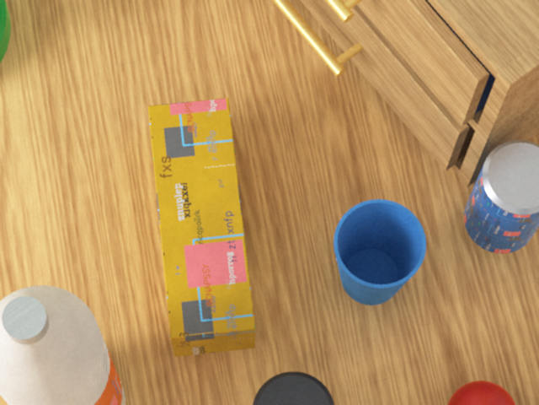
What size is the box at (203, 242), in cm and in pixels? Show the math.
Real size ≈ 22.0 cm
Edges: (189, 102), (214, 352)
Size in the image = √((214 - 189)² + (352 - 102)²) = 251 px
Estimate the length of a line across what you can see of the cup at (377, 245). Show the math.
Real size ≈ 8.6 cm
Edges: (342, 281), (411, 211)
Size in the image = √((411 - 342)² + (281 - 211)²) = 98 px
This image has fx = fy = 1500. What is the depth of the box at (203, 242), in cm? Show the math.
Distance from the camera = focal length × real size / size in the image = 1500 × 22.0 / 251 = 131.5 cm
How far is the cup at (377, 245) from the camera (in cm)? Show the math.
Distance from the camera = focal length × real size / size in the image = 1500 × 8.6 / 98 = 131.6 cm
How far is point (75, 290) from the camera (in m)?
1.341
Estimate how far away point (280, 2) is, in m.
1.358
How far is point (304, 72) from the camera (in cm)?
141.0
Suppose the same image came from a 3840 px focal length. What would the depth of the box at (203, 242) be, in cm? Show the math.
Distance from the camera = focal length × real size / size in the image = 3840 × 22.0 / 251 = 336.6 cm
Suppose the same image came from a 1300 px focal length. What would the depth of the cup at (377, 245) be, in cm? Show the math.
Distance from the camera = focal length × real size / size in the image = 1300 × 8.6 / 98 = 114.1 cm
